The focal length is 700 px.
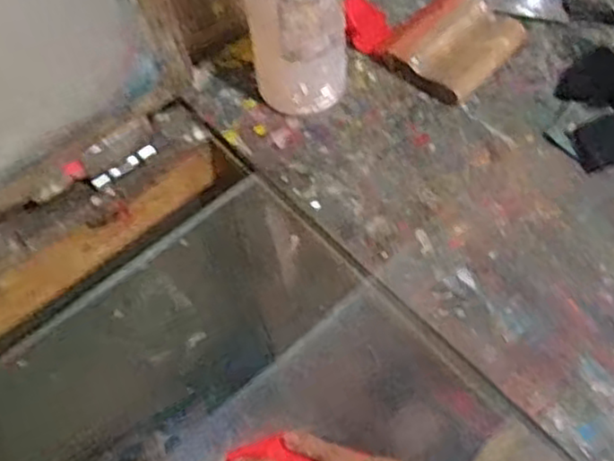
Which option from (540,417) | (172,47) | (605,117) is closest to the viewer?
(540,417)

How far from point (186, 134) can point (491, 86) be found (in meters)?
0.294

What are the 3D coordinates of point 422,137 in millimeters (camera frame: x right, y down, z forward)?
(106, -85, 630)

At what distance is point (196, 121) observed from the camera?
668 mm

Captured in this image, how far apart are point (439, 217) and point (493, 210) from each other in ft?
0.152

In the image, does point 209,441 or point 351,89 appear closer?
point 209,441

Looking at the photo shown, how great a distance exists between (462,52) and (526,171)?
0.140 meters

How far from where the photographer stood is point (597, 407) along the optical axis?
0.501 m

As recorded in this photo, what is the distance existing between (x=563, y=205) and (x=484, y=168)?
75 millimetres

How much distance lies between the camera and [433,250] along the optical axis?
1.881ft

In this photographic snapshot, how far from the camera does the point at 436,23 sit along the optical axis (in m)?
0.682

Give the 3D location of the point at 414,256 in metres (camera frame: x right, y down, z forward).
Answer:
(0.089, 0.020, 0.573)

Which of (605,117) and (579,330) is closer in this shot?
(579,330)

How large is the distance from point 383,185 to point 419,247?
0.067m

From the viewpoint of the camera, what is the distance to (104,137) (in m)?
0.590

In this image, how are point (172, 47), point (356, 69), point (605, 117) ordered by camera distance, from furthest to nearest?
point (356, 69)
point (605, 117)
point (172, 47)

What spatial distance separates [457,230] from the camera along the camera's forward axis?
0.580m

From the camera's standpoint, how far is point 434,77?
65.1 cm

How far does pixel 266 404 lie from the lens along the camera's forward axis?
0.531m

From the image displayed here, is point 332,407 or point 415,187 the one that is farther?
point 415,187

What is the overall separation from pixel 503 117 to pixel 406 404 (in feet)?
0.914

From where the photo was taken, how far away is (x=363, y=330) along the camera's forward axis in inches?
21.69

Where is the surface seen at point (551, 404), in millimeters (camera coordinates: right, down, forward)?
(176, 124, 503)
